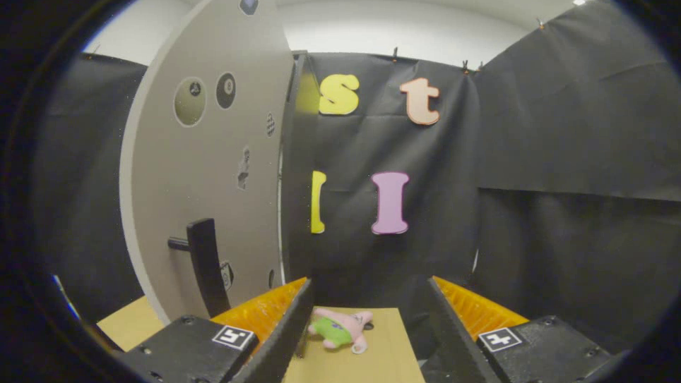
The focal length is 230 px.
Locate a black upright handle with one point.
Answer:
[206, 268]

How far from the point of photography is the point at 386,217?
99.1 centimetres

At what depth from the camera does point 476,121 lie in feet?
2.883

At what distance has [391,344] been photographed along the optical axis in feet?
2.012

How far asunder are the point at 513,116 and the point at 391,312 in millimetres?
1057

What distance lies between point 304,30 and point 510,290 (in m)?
1.936

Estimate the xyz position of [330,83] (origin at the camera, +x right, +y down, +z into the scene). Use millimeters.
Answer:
(-60, -585, 965)

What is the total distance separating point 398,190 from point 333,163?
322 mm

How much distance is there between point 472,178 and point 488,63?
0.650 metres

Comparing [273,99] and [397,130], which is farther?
[397,130]

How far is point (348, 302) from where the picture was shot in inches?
41.00

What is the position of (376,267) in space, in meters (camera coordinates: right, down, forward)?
(0.161, 0.415, 1.014)

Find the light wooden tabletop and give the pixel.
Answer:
(348,381)

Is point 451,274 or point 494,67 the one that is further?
point 451,274

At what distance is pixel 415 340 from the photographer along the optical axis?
36.09 inches

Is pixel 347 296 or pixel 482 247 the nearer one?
pixel 482 247

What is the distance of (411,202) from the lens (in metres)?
0.973

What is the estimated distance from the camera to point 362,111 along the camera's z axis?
0.970m

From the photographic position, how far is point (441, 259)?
95.2cm
